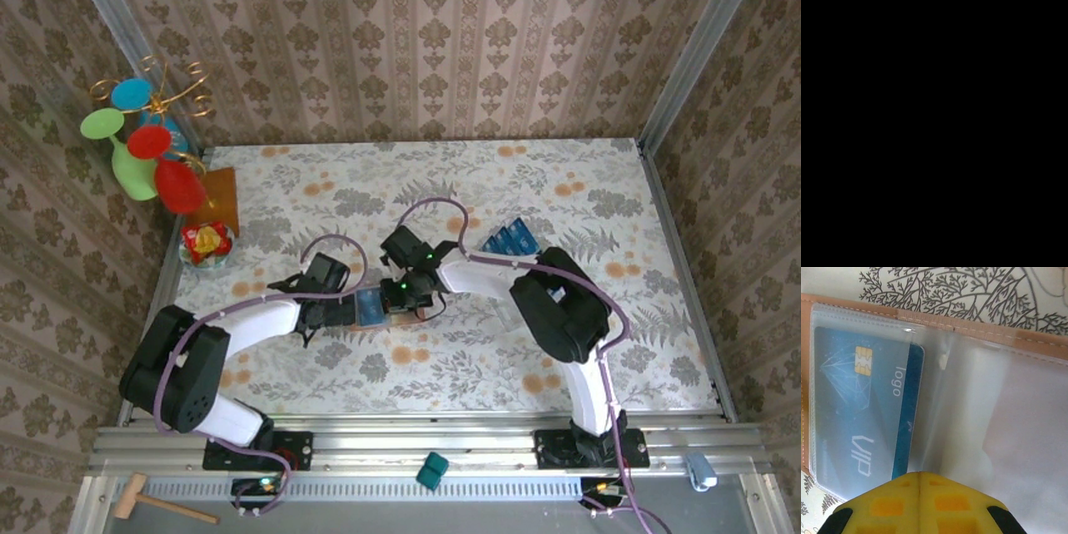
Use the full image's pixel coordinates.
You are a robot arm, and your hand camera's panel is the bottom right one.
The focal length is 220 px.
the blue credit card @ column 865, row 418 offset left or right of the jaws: 1 in to the left.
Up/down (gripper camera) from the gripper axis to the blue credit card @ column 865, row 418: Up.
